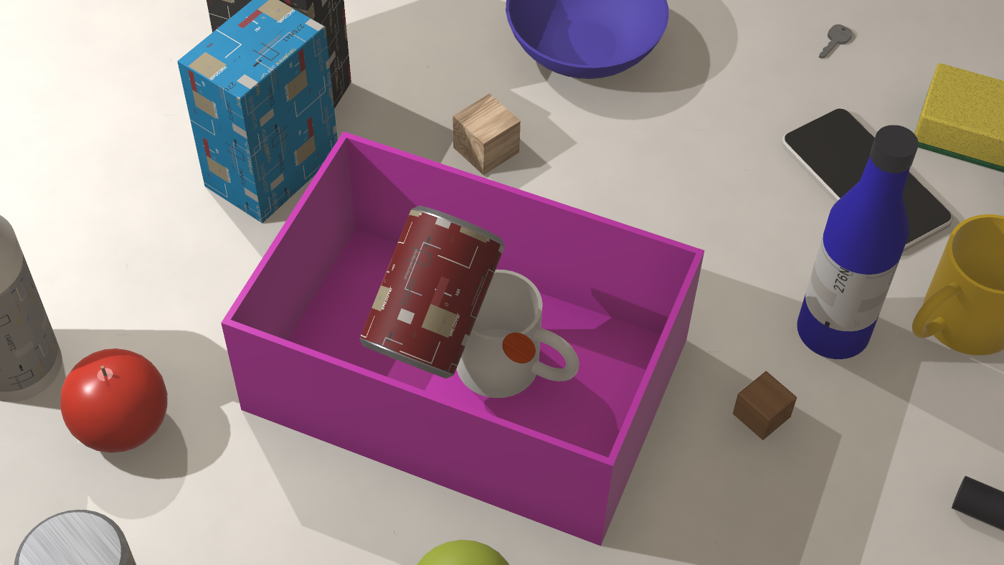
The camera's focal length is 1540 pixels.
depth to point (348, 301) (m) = 1.3
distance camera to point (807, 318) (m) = 1.2
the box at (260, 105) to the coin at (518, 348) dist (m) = 0.3
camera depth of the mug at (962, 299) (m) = 1.2
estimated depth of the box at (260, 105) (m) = 1.2
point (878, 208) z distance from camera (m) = 1.1
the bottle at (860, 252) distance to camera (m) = 1.1
